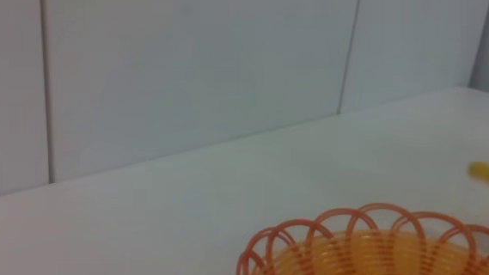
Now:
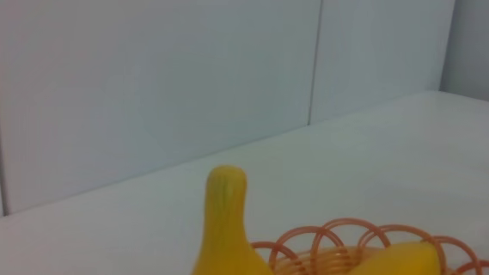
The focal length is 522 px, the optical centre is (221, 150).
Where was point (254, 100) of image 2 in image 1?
[287, 88]
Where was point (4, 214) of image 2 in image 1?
[50, 181]
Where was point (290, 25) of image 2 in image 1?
[327, 15]
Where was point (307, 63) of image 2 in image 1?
[340, 53]
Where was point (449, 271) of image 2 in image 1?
[479, 258]
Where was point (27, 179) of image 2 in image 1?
[73, 150]
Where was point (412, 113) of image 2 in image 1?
[440, 109]
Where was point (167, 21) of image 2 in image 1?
[211, 5]
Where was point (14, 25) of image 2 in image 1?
[70, 2]
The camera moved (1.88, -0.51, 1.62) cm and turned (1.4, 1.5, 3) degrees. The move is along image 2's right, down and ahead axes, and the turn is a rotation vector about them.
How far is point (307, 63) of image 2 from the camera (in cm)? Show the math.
In image 1: (340, 53)
Lens distortion: small
Without the rotation = (340, 53) rotated by (-1.4, -1.5, -3) degrees = (320, 61)
Shift in x = 320 - 307 = 13 px
Pixels from centre = 320 - 221 = 99 px
Depth = (focal length * move right - pixels from centre * move ahead) / shift = (522 * 1.88 - 99 * 1.62) / 13 = (981.36 - 160.38) / 13 = 820.98 / 13 = 63.2 cm
